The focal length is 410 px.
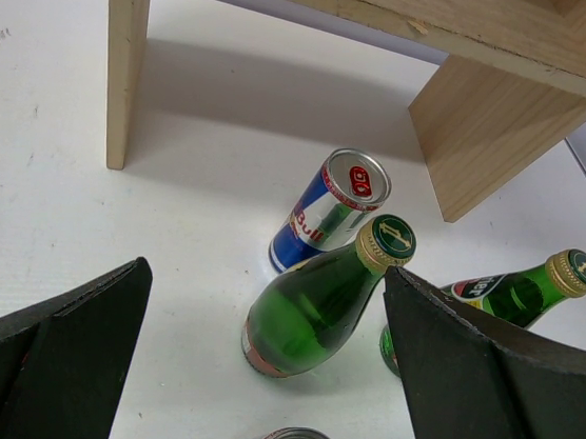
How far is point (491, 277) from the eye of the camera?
0.303 metres

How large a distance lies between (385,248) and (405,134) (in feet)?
1.345

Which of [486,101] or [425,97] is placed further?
[425,97]

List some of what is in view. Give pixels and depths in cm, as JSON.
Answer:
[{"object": "green bottle", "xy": [315, 311], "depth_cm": 24.4}]

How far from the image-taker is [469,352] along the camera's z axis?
0.272ft

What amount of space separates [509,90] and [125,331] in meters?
0.452

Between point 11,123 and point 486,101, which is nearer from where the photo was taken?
point 11,123

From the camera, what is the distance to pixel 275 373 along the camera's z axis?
1.015 feet

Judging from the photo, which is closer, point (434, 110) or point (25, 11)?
point (25, 11)

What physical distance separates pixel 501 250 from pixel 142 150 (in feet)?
1.430

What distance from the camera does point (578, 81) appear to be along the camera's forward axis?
33.3cm

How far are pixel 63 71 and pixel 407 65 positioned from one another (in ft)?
1.649

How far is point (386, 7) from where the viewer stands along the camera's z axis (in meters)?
0.269

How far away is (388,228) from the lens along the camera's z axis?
20.5 cm

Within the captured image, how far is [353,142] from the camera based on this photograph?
0.521 metres

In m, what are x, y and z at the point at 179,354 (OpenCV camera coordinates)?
(-0.087, 0.104, 0.313)

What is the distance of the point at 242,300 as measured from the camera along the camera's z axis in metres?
0.356

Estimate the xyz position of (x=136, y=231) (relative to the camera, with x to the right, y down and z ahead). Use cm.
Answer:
(-13.5, 1.0, 35.2)
